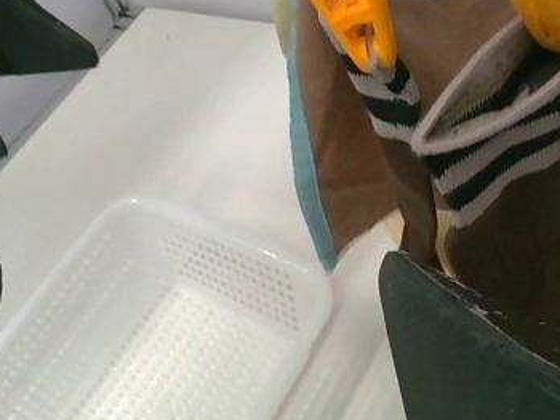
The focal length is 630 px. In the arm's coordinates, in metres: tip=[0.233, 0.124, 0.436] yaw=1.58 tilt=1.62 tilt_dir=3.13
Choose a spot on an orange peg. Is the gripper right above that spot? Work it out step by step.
Orange peg: pixel (343, 4)
Spot straight below the gripper: below the image
Gap right in the image ≈ 0.051 m
Gap up in the image ≈ 0.127 m
Image right, in the arm's axes = (cos(yaw), sin(yaw)) = (cos(1.58), sin(1.58)) = (-0.009, 1.000)
Image up, in the arm's axes = (-sin(yaw), cos(yaw)) = (-1.000, -0.009)
Move = gap right · image right + gap up · image up = 0.051 · (-0.009, 1.000) + 0.127 · (-1.000, -0.009) = (-0.127, 0.050) m
New position = tip + move = (0.233, 0.124) + (-0.127, 0.050) = (0.106, 0.174) m
Length of the move = √((-0.127)² + 0.050²) = 0.136 m
Lined up (within 0.02 m)? 0.136 ≥ 0.02, so no
